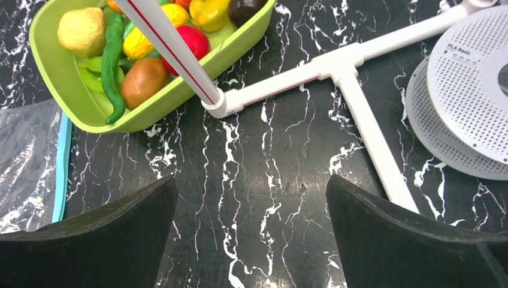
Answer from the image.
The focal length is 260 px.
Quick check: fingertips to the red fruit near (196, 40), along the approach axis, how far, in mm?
271 millimetres.
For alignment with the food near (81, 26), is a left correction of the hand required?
Yes.
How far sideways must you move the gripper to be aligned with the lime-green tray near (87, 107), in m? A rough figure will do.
0.25 metres to the left.
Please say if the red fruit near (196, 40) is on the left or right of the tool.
Left.
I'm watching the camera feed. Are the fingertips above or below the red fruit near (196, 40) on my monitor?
Below.
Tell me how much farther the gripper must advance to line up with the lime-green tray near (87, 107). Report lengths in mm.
220 millimetres.
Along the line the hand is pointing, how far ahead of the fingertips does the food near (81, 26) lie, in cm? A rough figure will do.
33 centimetres.
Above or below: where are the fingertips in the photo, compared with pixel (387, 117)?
Below.
